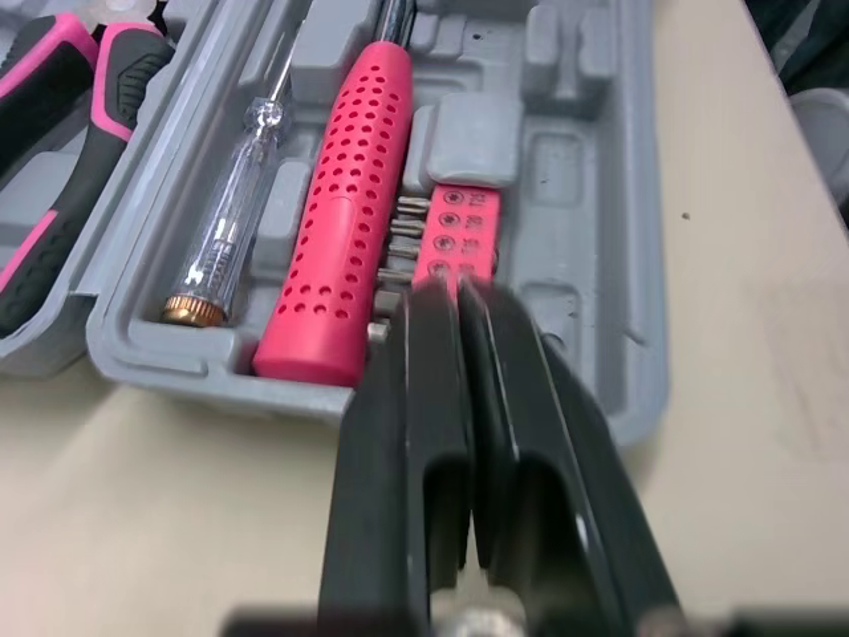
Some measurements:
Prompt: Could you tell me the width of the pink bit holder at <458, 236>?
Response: 0.7 in.

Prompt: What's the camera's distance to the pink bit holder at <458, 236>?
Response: 4.5 in.

